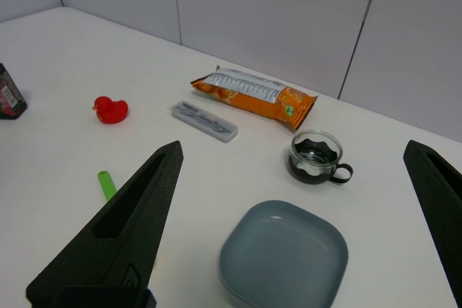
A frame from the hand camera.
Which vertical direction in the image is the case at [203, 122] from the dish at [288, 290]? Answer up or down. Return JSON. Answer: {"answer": "up"}
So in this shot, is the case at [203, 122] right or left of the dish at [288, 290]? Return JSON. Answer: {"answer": "left"}
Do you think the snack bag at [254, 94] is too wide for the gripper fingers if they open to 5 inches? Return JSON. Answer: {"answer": false}
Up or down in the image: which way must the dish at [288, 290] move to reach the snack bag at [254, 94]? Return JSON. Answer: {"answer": "up"}
